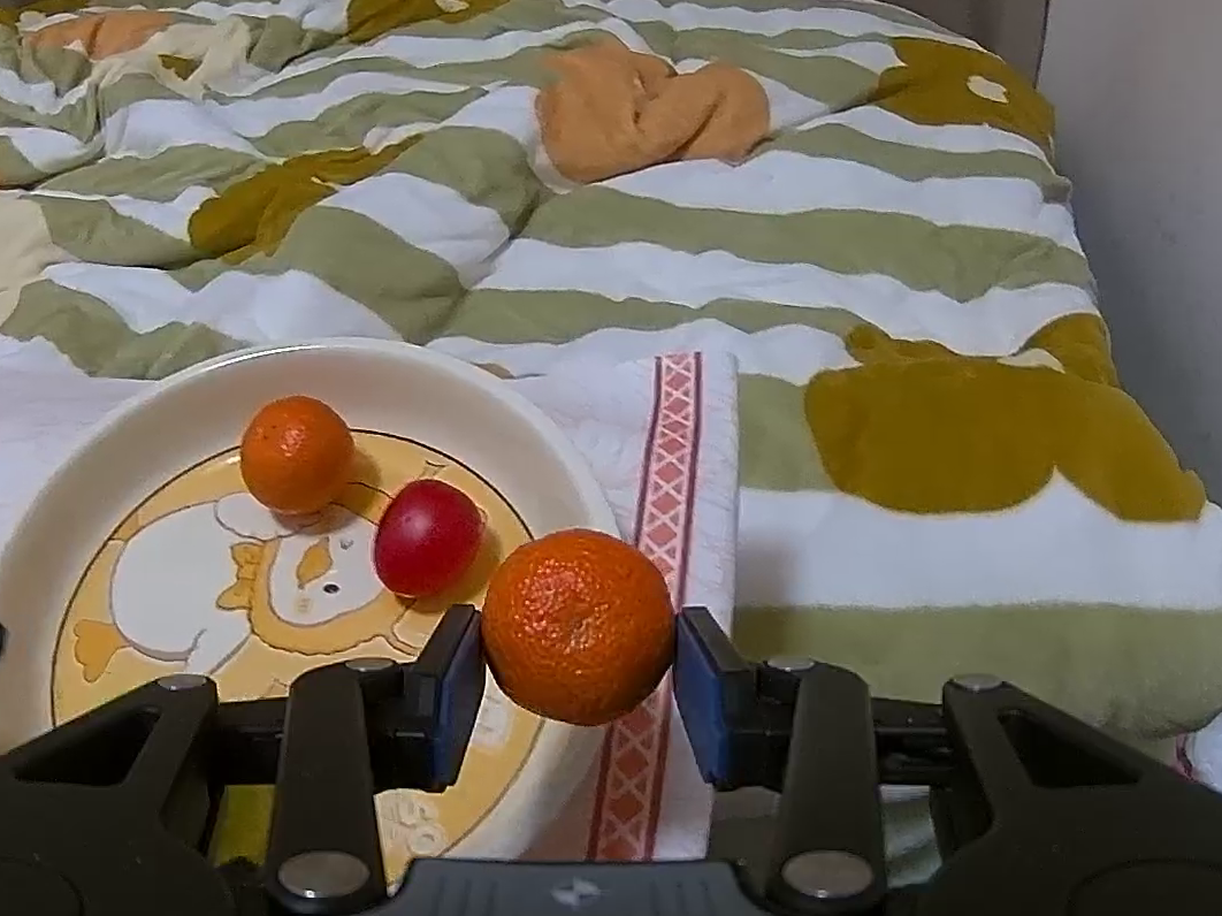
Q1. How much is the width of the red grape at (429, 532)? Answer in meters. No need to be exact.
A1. approx. 0.03 m

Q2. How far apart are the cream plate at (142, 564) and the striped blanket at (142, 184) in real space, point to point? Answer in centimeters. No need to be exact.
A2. approx. 62 cm

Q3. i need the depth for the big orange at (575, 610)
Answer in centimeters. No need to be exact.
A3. approx. 13 cm

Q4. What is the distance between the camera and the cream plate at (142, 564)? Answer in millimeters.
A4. approx. 258 mm

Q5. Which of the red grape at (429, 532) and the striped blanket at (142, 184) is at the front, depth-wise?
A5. the red grape

